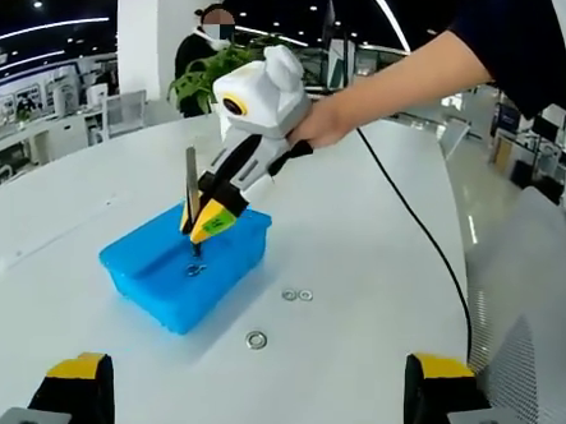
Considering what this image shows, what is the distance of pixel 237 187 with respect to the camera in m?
0.248

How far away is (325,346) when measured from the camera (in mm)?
220

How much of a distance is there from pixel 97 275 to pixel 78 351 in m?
0.115

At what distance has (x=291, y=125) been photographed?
0.817 feet

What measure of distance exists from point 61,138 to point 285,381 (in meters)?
2.701

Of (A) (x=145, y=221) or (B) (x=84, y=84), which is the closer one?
(A) (x=145, y=221)

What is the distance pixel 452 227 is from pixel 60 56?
6559mm

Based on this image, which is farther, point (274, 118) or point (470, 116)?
point (470, 116)

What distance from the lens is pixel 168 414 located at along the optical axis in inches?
5.78

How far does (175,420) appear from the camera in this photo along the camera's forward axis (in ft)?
0.471

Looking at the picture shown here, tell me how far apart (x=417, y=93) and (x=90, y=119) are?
2842 millimetres

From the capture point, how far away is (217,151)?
72.0 cm

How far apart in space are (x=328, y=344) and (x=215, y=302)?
0.389 feet

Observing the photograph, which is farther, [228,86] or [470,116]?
[470,116]

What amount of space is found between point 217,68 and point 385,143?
666 mm

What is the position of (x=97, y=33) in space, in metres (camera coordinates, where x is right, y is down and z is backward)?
(-3.422, -3.633, -3.463)

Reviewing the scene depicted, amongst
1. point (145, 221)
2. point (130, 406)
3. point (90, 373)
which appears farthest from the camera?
point (145, 221)

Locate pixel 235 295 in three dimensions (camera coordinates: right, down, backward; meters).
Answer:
(-0.049, 0.087, -0.269)

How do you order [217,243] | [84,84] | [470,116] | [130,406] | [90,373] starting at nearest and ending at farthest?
[90,373]
[130,406]
[217,243]
[84,84]
[470,116]

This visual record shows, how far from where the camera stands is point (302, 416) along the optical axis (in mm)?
159

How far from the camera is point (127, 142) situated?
84.5cm

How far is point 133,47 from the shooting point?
2547 millimetres

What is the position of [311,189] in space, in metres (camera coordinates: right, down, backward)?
(0.054, -0.043, -0.518)
